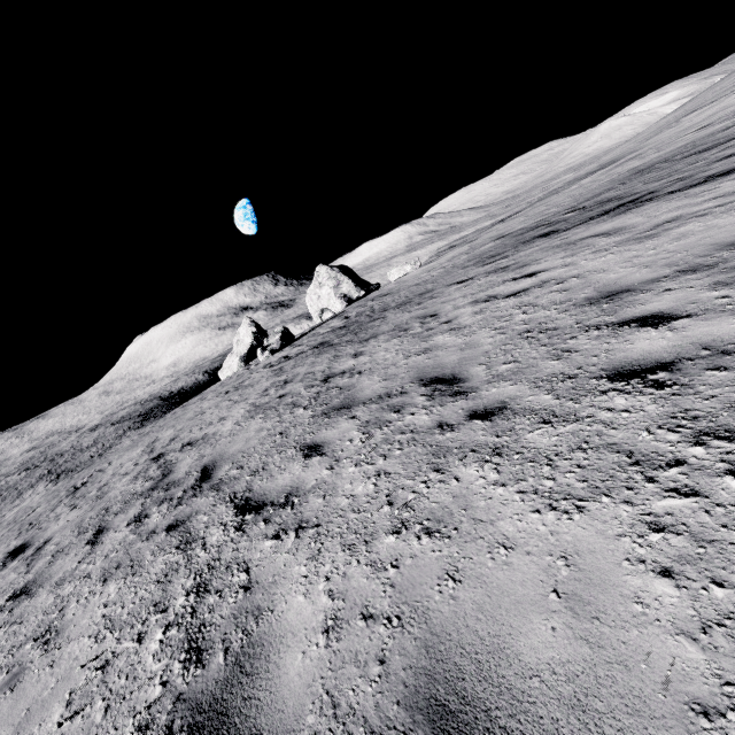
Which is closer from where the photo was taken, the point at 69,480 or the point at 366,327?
the point at 366,327

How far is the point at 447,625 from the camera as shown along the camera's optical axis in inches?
78.9

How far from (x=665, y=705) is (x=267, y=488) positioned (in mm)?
3865

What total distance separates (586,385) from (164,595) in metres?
4.36

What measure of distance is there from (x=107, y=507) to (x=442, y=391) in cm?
708

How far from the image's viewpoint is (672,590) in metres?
1.68

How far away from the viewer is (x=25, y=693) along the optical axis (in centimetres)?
312

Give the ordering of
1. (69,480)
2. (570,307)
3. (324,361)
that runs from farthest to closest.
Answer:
(69,480)
(324,361)
(570,307)

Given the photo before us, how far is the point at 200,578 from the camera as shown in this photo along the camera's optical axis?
11.3ft

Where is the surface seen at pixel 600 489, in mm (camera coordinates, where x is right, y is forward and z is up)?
(1462, 2311, -769)

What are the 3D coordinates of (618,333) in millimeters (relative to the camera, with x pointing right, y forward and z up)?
(2659, 3895, 359)

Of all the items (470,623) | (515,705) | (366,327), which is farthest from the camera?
(366,327)

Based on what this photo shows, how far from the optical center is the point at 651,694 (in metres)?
1.42

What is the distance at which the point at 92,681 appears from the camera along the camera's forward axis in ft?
9.43

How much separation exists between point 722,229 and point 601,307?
2.23 m

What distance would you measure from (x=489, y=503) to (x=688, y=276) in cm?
390

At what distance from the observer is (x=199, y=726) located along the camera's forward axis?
214 cm

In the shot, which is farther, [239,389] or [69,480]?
[69,480]

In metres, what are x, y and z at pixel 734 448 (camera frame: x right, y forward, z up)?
(2.14, 2.14, -0.47)

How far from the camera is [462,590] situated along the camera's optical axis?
84.2 inches

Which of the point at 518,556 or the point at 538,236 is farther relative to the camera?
the point at 538,236

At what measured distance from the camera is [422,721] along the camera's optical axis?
167cm

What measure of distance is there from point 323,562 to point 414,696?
1.24 m
